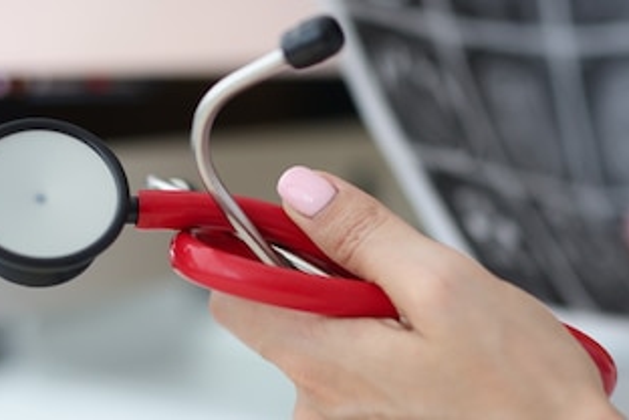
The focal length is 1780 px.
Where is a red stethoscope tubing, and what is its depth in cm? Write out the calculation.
Location: (277, 283)
Edge pixels: (140, 215), (615, 380)
Size in the image = √((615 − 140)² + (380 − 215)²) = 503 px
Actual size ≈ 13.5 cm
Distance from the camera = focal length × actual size / size in the image = 1780 × 13.5 / 503 = 47.8 cm
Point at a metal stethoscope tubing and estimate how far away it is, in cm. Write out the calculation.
Location: (232, 85)
Edge pixels: (228, 221), (299, 25)
Size in the image = √((299 − 228)² + (221 − 25)²) = 208 px
Actual size ≈ 5.4 cm
Distance from the camera = focal length × actual size / size in the image = 1780 × 5.4 / 208 = 46.2 cm
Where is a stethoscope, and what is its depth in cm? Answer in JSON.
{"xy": [214, 241], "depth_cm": 48.6}
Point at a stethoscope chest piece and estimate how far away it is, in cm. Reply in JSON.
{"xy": [41, 200], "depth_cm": 45.5}
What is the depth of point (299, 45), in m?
0.465
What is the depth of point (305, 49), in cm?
46.4
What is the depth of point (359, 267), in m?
0.489
